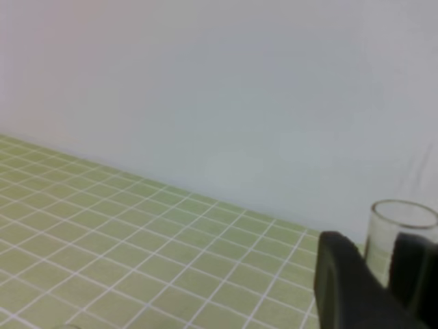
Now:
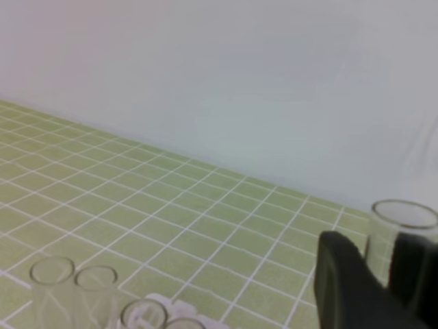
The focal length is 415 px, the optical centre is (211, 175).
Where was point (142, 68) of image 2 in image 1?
[144, 107]
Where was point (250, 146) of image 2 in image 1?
[249, 180]
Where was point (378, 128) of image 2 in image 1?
[371, 164]
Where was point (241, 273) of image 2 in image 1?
[242, 312]
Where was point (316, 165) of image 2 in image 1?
[313, 199]
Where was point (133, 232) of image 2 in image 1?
[137, 271]
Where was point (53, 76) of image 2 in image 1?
[59, 114]
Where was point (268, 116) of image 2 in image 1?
[266, 152]
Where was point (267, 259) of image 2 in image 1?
[266, 296]
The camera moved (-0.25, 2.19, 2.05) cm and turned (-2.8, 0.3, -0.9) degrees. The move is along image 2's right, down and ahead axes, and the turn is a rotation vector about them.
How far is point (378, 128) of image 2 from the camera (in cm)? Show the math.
Same point in image 1: (371, 164)
Lens distortion: small
Corrected for the turn = (371, 164) rotated by (2.8, -0.3, 0.9) degrees = (369, 146)
Disparity in y = 146 - 128 = 18 px
Pixels from centre = 146 - 175 = -29 px
Depth = (focal length · move down - pixels from centre · move ahead) / disparity = (415 · 2.19 - (-29) · 2.05) / 18 = (908.85 - (-59.45)) / 18 = 968.3 / 18 = 53.8 cm
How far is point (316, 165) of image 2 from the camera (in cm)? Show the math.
Same point in image 1: (313, 199)
Lens distortion: small
Corrected for the turn = (313, 199) rotated by (2.8, -0.3, 0.9) degrees = (310, 180)
Disparity in y = 180 - 165 = 15 px
Pixels from centre = 180 - 175 = 5 px
Depth = (focal length · move down - pixels from centre · move ahead) / disparity = (415 · 2.19 - 5 · 2.05) / 15 = (908.85 - 10.25) / 15 = 898.6 / 15 = 59.9 cm
